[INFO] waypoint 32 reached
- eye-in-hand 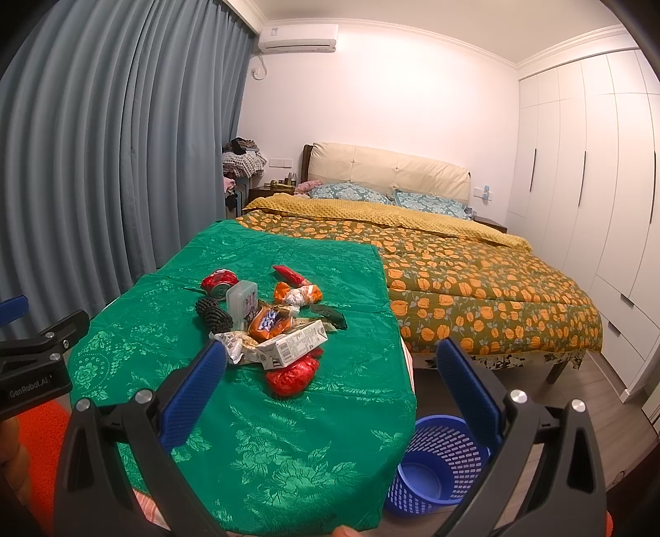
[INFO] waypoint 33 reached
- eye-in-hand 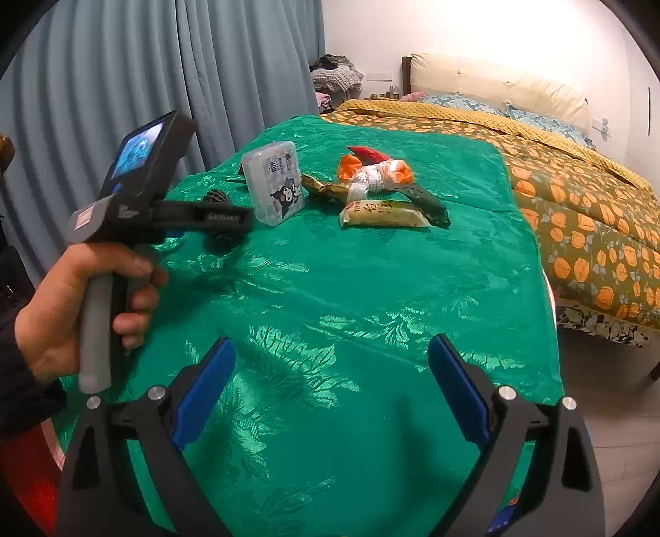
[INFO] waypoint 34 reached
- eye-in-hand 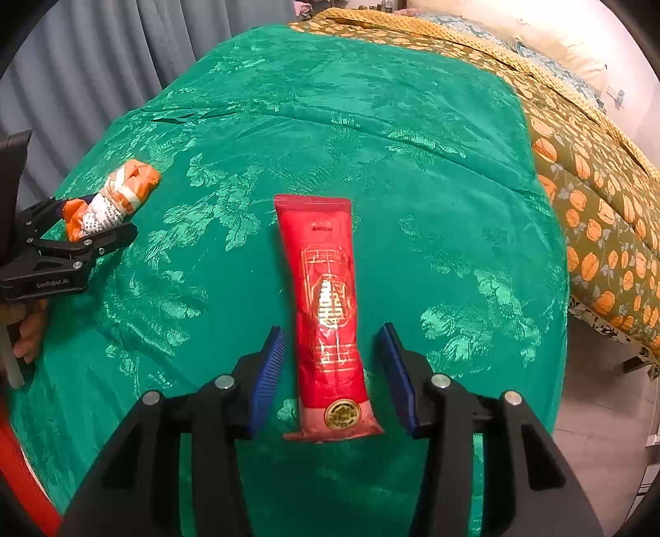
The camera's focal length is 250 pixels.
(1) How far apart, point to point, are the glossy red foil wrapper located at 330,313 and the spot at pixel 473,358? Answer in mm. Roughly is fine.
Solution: about 82 mm
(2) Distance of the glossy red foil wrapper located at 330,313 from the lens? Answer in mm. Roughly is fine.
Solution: about 101 mm
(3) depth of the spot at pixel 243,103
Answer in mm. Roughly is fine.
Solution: about 244 mm
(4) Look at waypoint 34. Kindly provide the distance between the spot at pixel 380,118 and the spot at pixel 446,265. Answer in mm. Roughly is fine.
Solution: about 172 mm
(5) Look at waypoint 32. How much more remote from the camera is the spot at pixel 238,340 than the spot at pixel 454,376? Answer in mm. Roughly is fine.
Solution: about 269 mm
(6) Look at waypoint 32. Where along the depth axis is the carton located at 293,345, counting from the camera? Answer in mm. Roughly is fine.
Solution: about 357 mm
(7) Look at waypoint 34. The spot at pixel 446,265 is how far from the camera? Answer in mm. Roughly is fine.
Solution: about 141 mm
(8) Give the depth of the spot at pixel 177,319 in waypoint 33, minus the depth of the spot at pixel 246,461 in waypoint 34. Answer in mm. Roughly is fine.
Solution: 96 mm
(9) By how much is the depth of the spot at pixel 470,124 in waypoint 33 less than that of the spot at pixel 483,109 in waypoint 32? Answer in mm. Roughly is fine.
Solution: 1240 mm
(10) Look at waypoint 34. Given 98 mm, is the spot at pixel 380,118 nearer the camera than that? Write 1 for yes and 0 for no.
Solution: 0
